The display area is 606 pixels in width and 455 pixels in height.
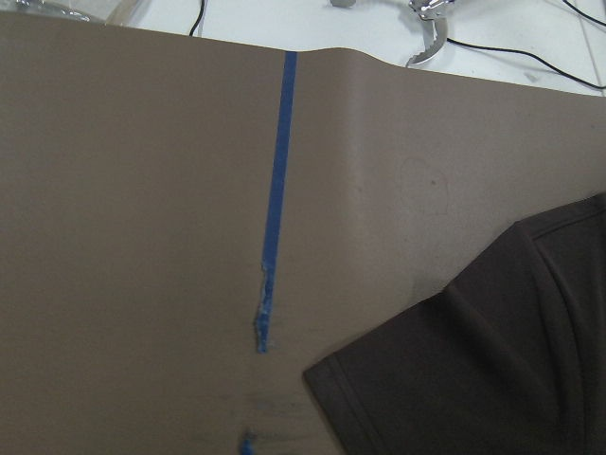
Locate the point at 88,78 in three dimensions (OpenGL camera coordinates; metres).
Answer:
(-0.167, 0.118, -0.342)

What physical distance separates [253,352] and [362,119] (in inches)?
7.96

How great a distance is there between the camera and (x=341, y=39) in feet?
1.749

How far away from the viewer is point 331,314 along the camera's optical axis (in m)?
0.287

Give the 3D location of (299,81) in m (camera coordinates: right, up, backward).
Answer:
(-0.003, 0.123, -0.366)

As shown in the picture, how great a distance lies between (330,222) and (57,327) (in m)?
0.186

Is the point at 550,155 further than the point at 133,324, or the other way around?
the point at 550,155

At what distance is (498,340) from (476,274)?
0.047 meters

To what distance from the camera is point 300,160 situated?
0.334 meters

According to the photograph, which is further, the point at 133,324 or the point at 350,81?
the point at 350,81

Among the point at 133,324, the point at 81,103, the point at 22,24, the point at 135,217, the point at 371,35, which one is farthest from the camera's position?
the point at 371,35

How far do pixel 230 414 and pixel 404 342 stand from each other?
0.385 ft

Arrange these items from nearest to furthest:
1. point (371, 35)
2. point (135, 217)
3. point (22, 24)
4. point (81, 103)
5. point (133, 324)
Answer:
1. point (133, 324)
2. point (135, 217)
3. point (81, 103)
4. point (22, 24)
5. point (371, 35)

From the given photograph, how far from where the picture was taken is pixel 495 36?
579 mm

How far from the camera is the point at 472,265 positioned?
0.317 m

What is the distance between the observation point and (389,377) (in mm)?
275

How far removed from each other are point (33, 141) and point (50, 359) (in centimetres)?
15.7

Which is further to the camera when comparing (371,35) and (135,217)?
(371,35)

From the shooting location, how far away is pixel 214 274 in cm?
28.9

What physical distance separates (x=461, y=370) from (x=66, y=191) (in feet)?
0.947

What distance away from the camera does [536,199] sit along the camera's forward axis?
1.142ft

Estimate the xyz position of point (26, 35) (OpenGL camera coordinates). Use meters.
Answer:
(-0.223, 0.157, -0.352)

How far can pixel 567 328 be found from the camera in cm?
30.4
